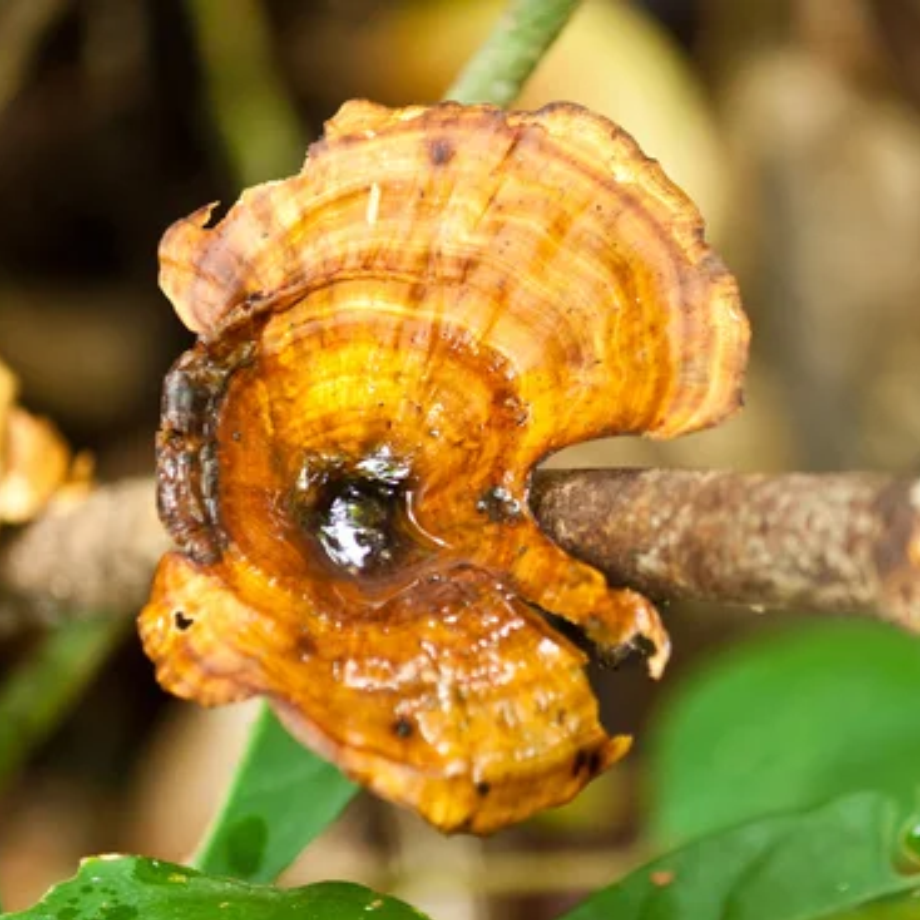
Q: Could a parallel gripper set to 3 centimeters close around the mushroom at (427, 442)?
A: no
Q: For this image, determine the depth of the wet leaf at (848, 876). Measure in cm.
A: 23
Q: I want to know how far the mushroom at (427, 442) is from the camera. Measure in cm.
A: 20
